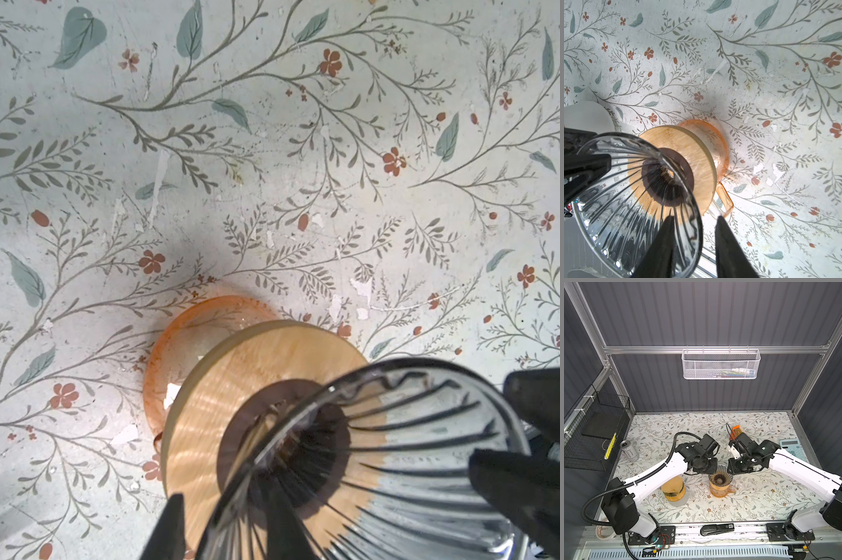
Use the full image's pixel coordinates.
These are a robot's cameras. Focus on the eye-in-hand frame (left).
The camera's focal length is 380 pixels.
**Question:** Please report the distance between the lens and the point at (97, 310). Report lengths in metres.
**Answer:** 0.208 metres

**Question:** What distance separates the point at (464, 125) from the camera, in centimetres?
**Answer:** 31.0 centimetres

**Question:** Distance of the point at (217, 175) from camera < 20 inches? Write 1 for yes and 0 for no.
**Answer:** 1

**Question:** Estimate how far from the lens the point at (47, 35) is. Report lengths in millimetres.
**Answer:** 185 millimetres

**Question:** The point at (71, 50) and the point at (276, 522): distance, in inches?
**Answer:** 8.7 inches

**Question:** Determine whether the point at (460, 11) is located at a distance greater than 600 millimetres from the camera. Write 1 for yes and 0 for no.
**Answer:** 0

